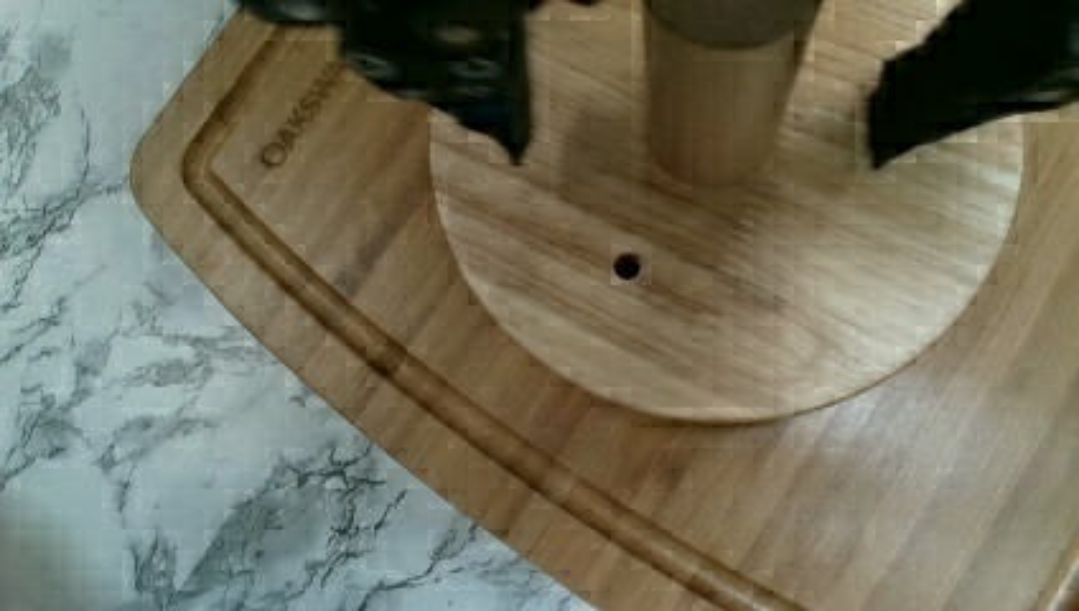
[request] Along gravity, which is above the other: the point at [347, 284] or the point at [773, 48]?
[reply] the point at [773, 48]
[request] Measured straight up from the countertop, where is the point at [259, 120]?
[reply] 1.8 cm
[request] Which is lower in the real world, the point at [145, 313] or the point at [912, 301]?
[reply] the point at [145, 313]
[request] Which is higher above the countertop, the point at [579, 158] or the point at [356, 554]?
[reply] the point at [579, 158]
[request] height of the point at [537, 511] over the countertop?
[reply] 1.6 cm
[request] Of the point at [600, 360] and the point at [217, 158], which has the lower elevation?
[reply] the point at [217, 158]
